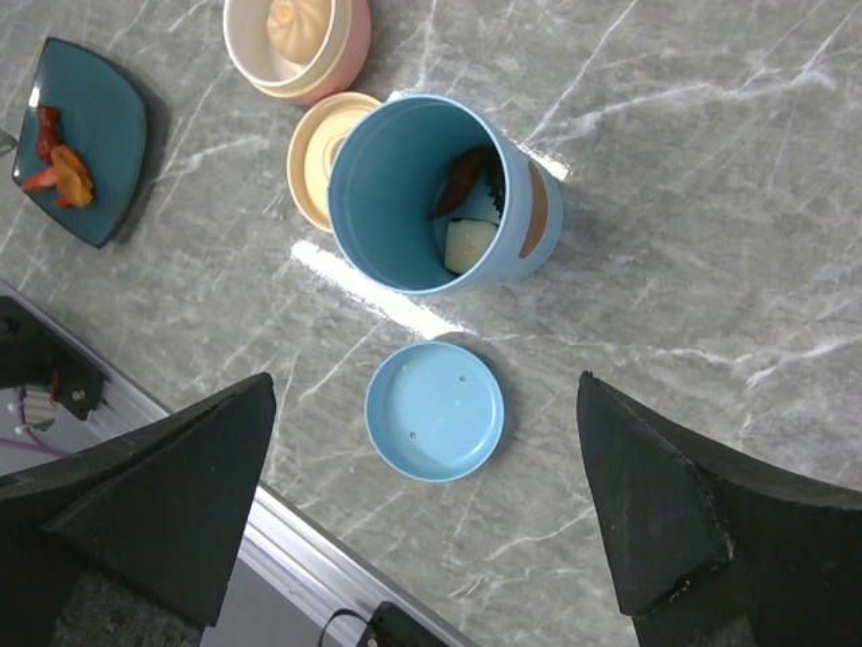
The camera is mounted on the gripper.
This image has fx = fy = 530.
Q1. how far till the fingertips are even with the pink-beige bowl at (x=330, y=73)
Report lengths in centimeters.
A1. 33.5 cm.

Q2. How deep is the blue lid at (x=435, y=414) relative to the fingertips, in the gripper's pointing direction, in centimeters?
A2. 14.3 cm.

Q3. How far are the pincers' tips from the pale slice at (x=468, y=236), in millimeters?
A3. 266 mm.

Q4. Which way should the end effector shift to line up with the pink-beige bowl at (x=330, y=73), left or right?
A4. Left.

